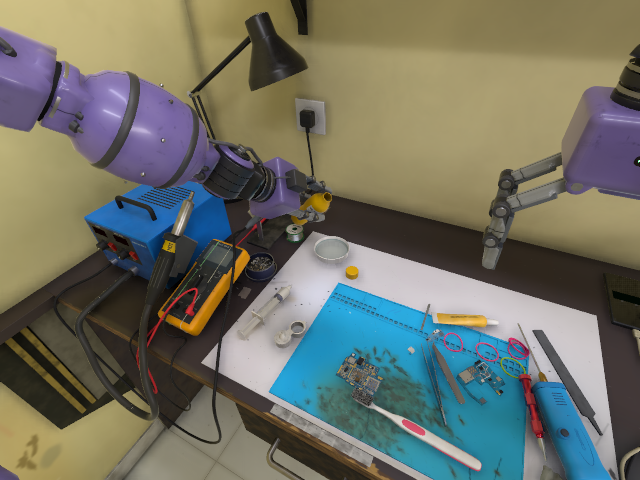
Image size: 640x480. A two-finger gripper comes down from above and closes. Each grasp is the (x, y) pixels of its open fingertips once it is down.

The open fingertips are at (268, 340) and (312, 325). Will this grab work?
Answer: Yes

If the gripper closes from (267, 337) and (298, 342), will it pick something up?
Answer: Yes

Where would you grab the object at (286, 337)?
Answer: [[279, 350], [298, 318]]

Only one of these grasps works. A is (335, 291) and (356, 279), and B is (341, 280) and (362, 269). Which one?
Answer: B

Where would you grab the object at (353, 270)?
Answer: [[341, 273], [363, 274]]

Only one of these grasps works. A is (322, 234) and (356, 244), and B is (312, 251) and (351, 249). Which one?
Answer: B

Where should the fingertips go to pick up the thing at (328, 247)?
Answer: [[312, 252], [351, 252]]

